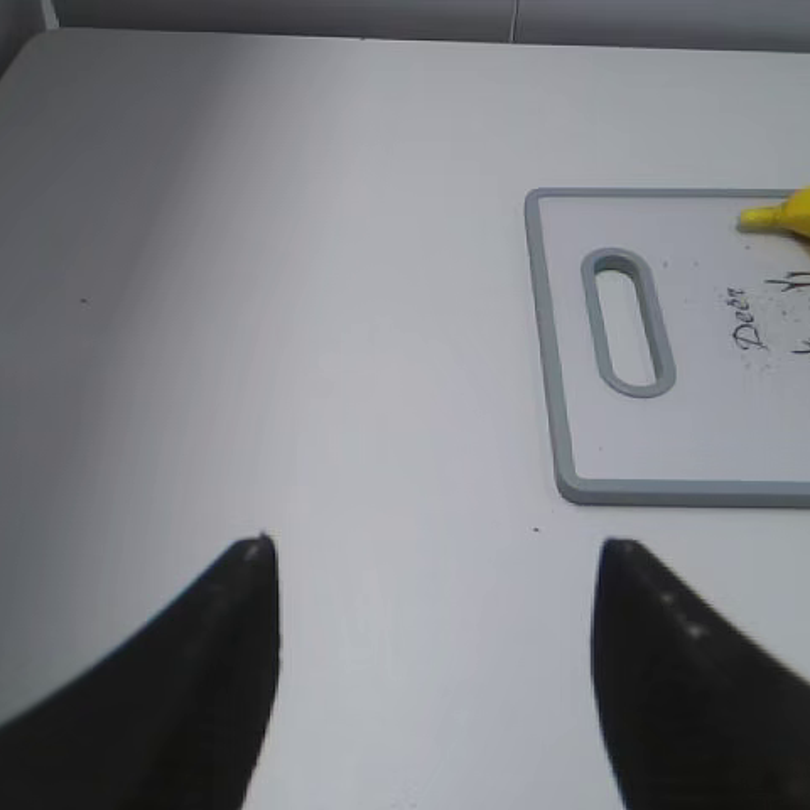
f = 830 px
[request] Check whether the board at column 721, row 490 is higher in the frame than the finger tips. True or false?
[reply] True.
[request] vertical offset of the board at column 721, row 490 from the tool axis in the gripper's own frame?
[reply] Down 111 millimetres.
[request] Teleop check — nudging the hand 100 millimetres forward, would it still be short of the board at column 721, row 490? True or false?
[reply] True.
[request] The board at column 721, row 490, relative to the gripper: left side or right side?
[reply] Right.
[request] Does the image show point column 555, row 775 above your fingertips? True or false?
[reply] False.
